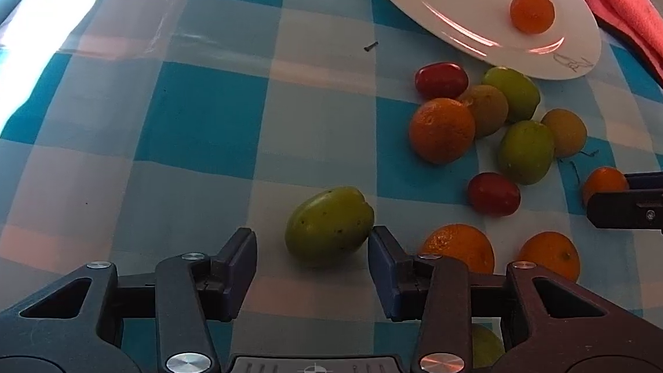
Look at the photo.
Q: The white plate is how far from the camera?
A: 293 millimetres
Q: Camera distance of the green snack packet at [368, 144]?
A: I can't answer that: there isn't a green snack packet in the photo.
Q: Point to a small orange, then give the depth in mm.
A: [532, 13], 269 millimetres
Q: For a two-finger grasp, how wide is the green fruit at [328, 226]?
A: 36 millimetres
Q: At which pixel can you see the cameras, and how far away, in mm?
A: I can't see the cameras here.
